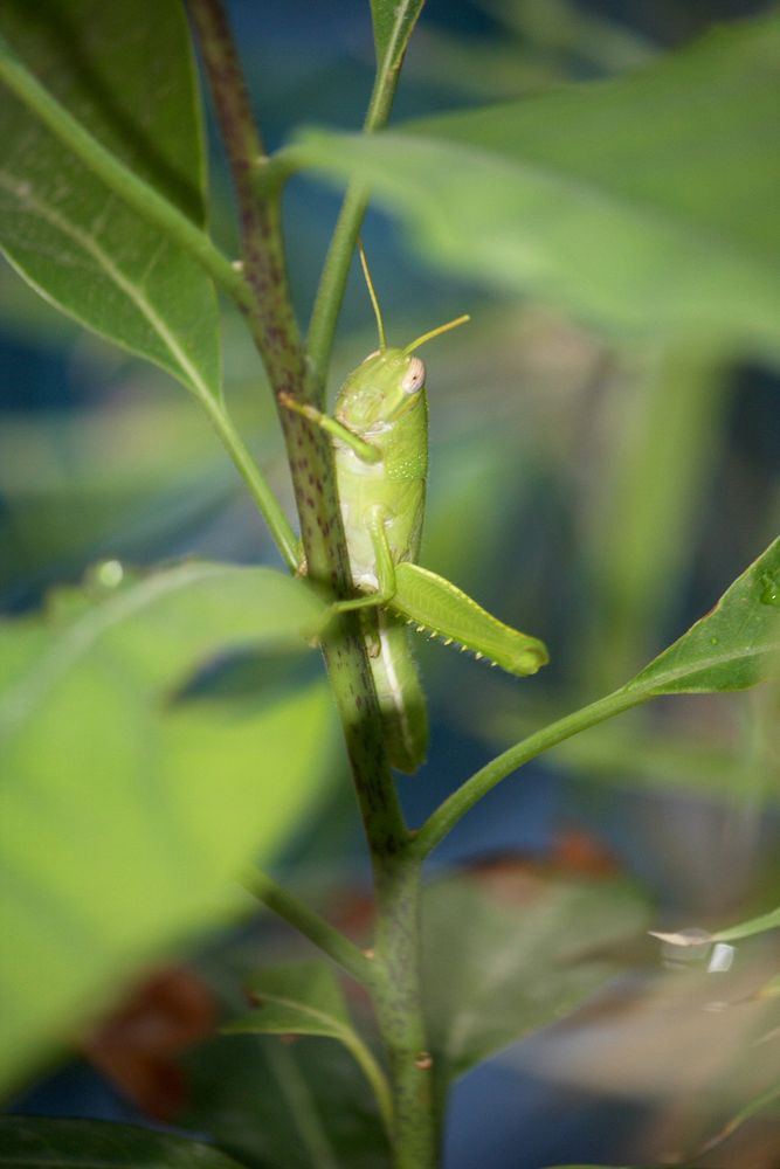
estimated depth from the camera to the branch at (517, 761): 153 millimetres
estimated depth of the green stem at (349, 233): 148 millimetres
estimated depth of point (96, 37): 154 millimetres
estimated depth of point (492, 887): 211 millimetres
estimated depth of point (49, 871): 116 millimetres
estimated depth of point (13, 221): 154 millimetres
